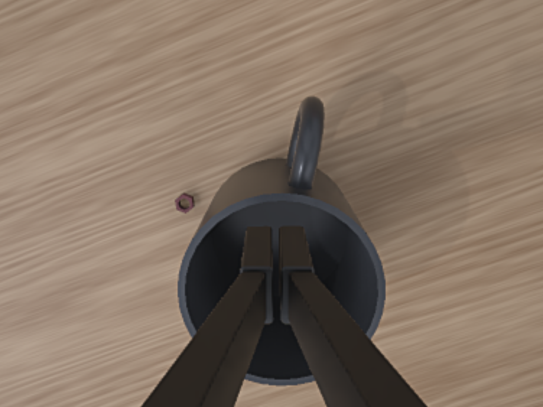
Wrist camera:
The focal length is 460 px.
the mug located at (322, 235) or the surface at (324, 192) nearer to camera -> the surface at (324, 192)
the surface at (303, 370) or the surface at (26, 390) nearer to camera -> the surface at (303, 370)
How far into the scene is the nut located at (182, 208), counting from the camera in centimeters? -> 26.0 centimetres
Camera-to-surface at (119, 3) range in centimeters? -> 23.5 centimetres
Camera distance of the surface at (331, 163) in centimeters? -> 25.6 centimetres
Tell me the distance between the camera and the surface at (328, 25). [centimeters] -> 23.7 centimetres
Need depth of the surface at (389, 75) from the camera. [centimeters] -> 24.4 centimetres
